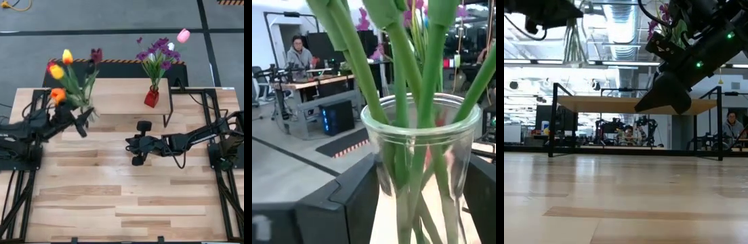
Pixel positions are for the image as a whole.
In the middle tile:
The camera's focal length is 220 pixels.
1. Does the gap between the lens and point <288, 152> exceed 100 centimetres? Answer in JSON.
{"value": true}
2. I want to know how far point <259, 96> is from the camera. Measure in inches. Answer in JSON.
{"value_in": 179.8}
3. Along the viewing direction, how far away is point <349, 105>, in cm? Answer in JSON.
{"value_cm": 336.0}
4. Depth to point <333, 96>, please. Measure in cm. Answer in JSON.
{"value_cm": 339.6}
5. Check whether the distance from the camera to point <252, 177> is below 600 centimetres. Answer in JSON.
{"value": true}
